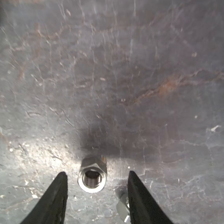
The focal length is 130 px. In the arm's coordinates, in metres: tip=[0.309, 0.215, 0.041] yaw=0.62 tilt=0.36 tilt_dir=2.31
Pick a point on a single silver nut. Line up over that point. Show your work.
Single silver nut: pixel (93, 180)
Where the gripper would land: (97, 168)
Gap right in the picture ≈ -0.004 m
Gap up in the picture ≈ -0.017 m
Picture right, in the arm's axes = (cos(yaw), sin(yaw)) = (cos(0.62), sin(0.62)) = (0.814, 0.581)
Picture up, in the arm's axes = (-sin(yaw), cos(yaw)) = (-0.581, 0.814)
Move = gap right * picture right + gap up * picture up = -0.004 * (0.814, 0.581) + (-0.017) * (-0.581, 0.814) = (0.007, -0.016) m
Goal = tip + move = (0.309, 0.215) + (0.007, -0.016) = (0.316, 0.199) m
Length of the move = sqrt(0.007^2 + (-0.016)^2) = 0.017 m
Already lined up (within 0.02 m)? 0.017 < 0.02, so yes
